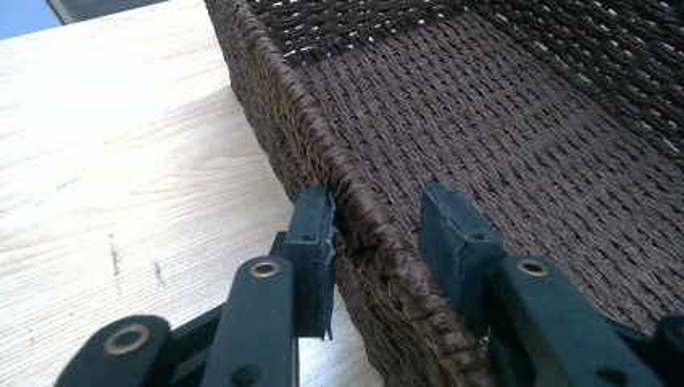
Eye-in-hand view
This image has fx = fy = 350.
> depth from camera for point (234, 110)
Reply in plain English.
It's 276 mm away.
> depth from camera for point (529, 49)
Reply in plain English.
It's 298 mm away.
> depth from camera for point (339, 94)
Reply in plain English.
It's 271 mm away.
